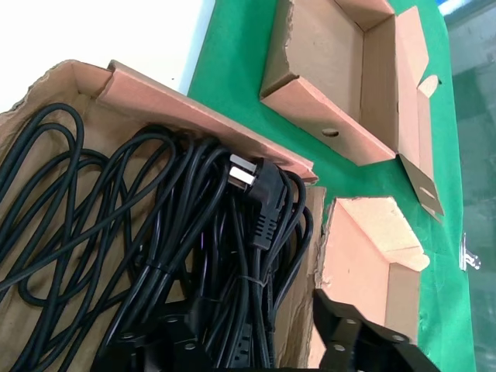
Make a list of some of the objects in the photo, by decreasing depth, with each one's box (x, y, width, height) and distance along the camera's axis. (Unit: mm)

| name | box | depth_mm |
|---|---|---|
| metal clip | [460, 232, 21, 39] | 540 |
| open cardboard box | [260, 0, 183, 219] | 427 |
| open cardboard box | [0, 60, 426, 311] | 209 |
| black power cable | [0, 103, 313, 268] | 202 |

